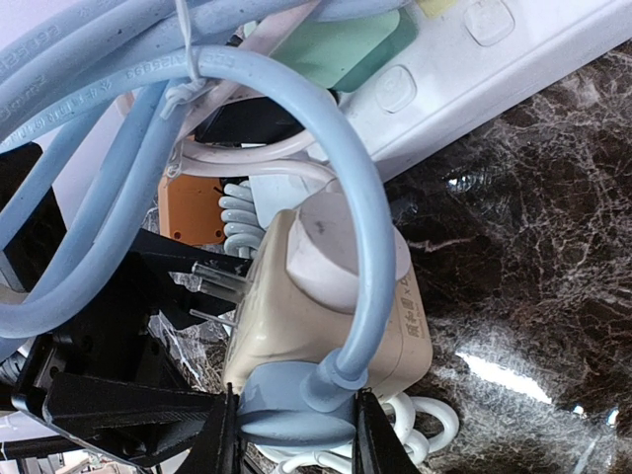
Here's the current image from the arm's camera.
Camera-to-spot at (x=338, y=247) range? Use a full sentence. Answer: The spot at (x=338, y=247) has a depth from the camera of 9.0 centimeters.
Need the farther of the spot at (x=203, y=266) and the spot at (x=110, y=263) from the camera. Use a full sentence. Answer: Measured from the camera, the farther of the spot at (x=203, y=266) and the spot at (x=110, y=263) is the spot at (x=203, y=266).
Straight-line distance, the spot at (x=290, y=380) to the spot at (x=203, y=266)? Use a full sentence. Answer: The spot at (x=203, y=266) lies at a distance from the spot at (x=290, y=380) of about 7.9 centimeters.
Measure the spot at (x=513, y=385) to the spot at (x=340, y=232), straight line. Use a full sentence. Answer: A string stretched from the spot at (x=513, y=385) to the spot at (x=340, y=232) would measure 9.3 centimeters.
